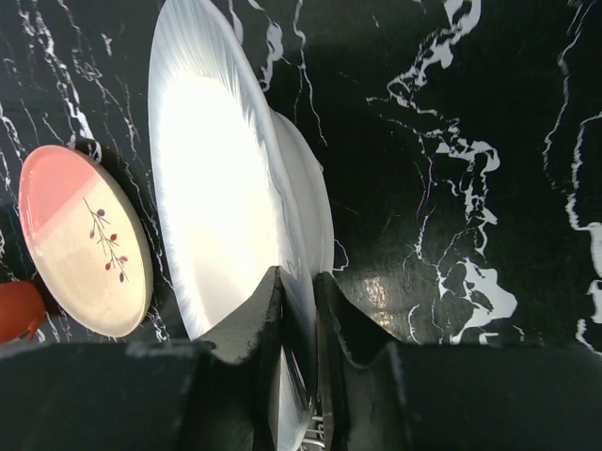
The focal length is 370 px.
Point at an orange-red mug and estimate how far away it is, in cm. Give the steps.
Pixel: (22, 305)
Edges: (22, 281), (22, 333)
Size in pixels = 333 − 281 = 52 px
Real size ≈ 6.7 cm
Distance from the camera = focal length × real size ÷ size in pixels = 370 × 6.7 ÷ 52 = 47.7 cm
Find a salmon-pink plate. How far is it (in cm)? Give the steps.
Pixel: (87, 243)
Edges: (44, 146), (127, 333)
Size in pixels = √((127 − 44)² + (333 − 146)²) = 205 px
Real size ≈ 20.6 cm
Distance from the camera = focal length × real size ÷ size in pixels = 370 × 20.6 ÷ 205 = 37.2 cm
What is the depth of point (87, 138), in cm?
34.2
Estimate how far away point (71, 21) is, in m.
0.31
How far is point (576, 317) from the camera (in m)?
0.19
